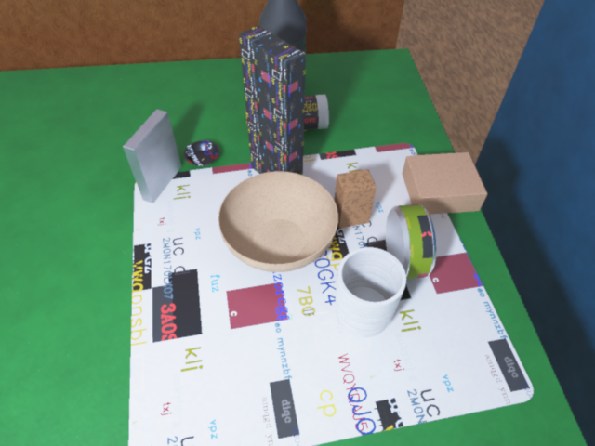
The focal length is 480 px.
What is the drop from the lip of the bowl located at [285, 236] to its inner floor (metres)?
0.049m

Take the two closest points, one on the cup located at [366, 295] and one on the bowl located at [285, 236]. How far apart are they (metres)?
0.035m

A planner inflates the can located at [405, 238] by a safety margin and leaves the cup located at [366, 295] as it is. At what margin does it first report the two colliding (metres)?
0.017m

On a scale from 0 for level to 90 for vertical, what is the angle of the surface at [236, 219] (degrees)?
45 degrees

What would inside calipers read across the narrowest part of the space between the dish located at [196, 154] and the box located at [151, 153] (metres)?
0.007m

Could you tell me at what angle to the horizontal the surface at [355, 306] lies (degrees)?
90 degrees

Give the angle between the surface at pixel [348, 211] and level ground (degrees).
90 degrees

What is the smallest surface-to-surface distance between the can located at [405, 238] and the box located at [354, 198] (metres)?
0.026m

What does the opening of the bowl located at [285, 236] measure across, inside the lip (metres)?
0.138m

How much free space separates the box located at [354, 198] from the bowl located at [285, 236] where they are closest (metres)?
0.009m

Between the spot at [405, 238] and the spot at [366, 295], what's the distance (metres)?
0.084m

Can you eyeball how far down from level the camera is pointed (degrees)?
52 degrees

